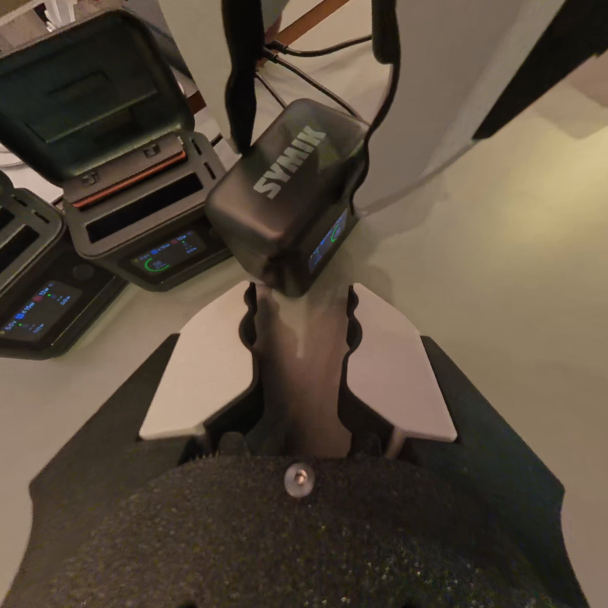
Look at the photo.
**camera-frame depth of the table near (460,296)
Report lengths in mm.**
143 mm.

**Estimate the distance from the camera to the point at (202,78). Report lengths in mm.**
79 mm.

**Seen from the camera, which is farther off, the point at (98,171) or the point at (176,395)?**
The point at (98,171).

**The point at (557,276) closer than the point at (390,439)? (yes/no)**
No.

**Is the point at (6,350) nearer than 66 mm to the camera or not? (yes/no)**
No.

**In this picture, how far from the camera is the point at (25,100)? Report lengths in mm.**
103 mm.

